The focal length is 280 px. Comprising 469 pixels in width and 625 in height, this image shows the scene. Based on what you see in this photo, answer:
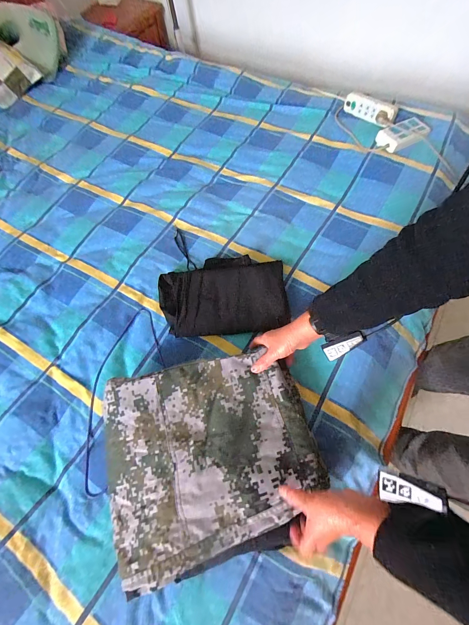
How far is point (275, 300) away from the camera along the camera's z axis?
0.669 meters

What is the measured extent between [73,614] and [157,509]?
218 millimetres

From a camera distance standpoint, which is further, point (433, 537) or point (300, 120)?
point (300, 120)

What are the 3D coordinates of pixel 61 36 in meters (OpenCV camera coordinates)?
(-0.677, -1.078, 1.087)

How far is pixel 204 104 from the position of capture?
1.009 metres

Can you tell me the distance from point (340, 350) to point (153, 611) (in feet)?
1.678

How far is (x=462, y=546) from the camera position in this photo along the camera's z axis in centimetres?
28.8

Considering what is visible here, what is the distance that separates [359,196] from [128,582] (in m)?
0.960

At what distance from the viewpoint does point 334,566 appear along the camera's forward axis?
506 millimetres

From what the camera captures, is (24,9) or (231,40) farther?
(231,40)

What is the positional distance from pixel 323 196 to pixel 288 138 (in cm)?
27.5

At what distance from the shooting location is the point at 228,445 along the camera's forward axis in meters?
0.462

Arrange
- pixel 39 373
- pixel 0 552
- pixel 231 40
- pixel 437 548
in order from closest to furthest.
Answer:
pixel 437 548 → pixel 0 552 → pixel 39 373 → pixel 231 40

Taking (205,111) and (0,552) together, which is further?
(205,111)

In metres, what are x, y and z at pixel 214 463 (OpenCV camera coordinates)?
(-0.033, 0.243, 0.450)

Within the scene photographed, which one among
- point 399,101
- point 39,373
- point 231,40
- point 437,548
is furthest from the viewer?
point 231,40

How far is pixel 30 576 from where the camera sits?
0.470 metres

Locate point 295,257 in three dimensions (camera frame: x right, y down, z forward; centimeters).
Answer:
(15.7, -14.1, 71.5)

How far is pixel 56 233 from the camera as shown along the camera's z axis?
2.664 feet

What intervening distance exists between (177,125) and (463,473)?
1.223 m

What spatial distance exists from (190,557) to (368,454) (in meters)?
0.358

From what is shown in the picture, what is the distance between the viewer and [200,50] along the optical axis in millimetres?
2008

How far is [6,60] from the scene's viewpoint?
1024 mm
